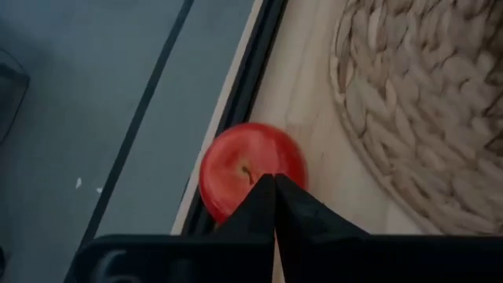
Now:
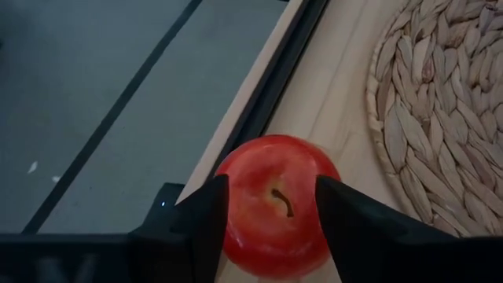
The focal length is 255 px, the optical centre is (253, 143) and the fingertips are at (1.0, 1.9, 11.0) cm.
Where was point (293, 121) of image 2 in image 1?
[270, 105]
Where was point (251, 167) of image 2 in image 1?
[226, 150]
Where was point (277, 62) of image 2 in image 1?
[252, 47]
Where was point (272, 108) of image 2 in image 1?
[251, 93]
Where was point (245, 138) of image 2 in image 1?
[231, 124]
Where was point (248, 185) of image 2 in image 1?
[223, 165]
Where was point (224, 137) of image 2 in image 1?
[215, 127]
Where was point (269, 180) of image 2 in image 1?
[239, 160]
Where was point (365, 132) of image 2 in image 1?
[331, 106]
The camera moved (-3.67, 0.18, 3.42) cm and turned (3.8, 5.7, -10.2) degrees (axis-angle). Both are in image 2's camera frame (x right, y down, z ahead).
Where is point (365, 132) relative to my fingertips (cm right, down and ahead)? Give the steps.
Same point in image 1: (331, 106)
Lens distortion: small
Corrected for the turn = (331, 106) rotated by (-3.8, -5.7, 10.2) degrees = (307, 135)
Parallax in x = 307 - 365 = -58 px
Pixels from centre = 307 - 253 = 54 px
Depth = (focal length * move right - pixels from centre * move ahead) / parallax = (255 * (-3.67) - 54 * 3.42) / (-58) = (-935.85 - 184.68) / (-58) = -1120.53 / (-58) = 19.3 cm
Right of the camera = (x - centre x) * depth / focal length = (365 - 253) * 19.3 / 255 = 8.5 cm
Down from the camera = (y - centre y) * depth / focal length = (132 - 143) * 19.3 / 255 = -0.8 cm
Offset = (right, down, depth) - fingertips = (8.5, -0.8, 19.3) - (1.0, 1.9, 11.0) = (7.5, -2.7, 8.3) cm
Would the fingertips close on that exact spot? no
